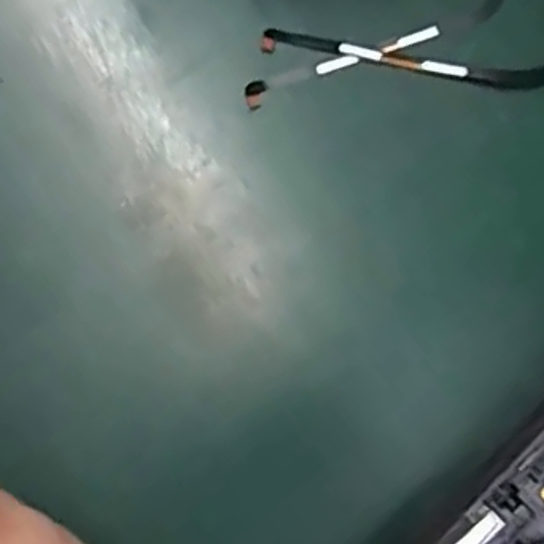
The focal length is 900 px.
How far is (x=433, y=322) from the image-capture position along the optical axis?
0.701ft

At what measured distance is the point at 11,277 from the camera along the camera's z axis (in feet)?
0.711

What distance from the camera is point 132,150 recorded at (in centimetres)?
21.5

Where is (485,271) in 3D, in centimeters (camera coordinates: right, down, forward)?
(5.1, 0.0, 21.5)

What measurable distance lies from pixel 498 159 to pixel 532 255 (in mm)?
24

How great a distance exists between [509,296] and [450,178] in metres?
0.031

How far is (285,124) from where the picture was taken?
215mm

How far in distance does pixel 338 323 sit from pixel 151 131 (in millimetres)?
64

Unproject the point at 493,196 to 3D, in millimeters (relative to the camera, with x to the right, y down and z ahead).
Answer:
(54, -18, 216)

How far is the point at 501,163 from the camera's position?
0.710 ft

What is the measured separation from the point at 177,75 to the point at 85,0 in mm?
31

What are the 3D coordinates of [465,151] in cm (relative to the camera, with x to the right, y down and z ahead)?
(4.7, -2.9, 21.5)

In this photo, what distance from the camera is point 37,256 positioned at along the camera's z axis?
21.8 cm

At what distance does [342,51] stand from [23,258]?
93mm

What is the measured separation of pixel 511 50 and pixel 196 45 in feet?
0.255

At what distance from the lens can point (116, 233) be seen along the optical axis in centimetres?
21.4

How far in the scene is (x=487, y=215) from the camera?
216 mm

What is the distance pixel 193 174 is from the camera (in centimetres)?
21.4
